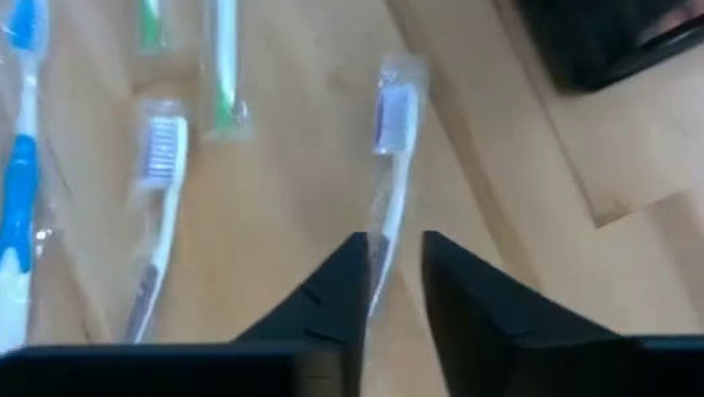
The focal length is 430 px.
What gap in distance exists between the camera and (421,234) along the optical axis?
0.205m

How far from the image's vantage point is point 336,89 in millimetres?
200

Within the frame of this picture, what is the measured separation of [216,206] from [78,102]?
80mm

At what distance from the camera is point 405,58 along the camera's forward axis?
0.652 feet

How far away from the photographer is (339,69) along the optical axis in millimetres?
199

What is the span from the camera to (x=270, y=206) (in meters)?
0.205

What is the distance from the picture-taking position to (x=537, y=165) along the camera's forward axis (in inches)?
7.95

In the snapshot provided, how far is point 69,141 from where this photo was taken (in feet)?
0.660

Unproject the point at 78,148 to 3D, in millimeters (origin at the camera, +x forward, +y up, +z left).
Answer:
(201, 24, 128)

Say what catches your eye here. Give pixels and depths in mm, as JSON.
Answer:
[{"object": "wrapped purple-bristled toothbrush", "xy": [390, 185], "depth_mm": 204}]

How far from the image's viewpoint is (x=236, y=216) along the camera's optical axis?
0.674ft

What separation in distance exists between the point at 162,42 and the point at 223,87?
3.4 centimetres

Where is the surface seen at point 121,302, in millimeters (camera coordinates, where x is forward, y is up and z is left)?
(209, -50, 110)

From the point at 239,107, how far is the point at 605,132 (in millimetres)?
172

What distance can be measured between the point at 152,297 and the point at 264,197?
7.2cm
